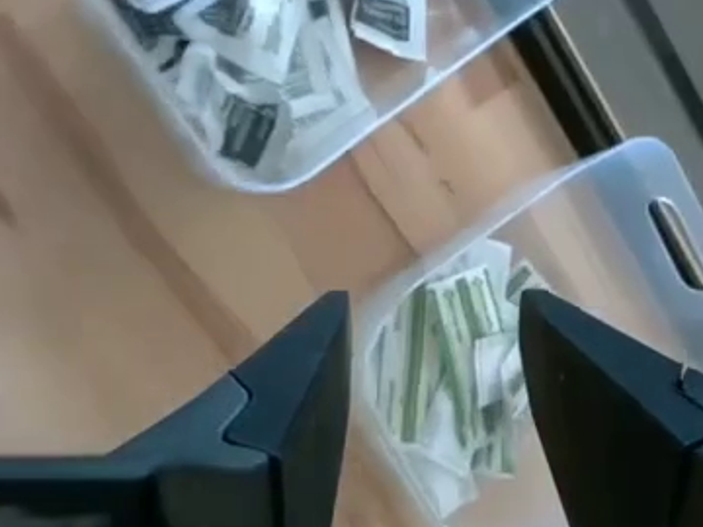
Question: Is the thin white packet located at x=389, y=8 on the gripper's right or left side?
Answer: Left, judging by the image.

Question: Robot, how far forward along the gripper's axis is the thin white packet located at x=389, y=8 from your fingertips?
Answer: Estimated 25.6 centimetres.

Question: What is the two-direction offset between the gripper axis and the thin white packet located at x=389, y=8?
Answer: Move the gripper 1.1 centimetres left and 4.1 centimetres up.

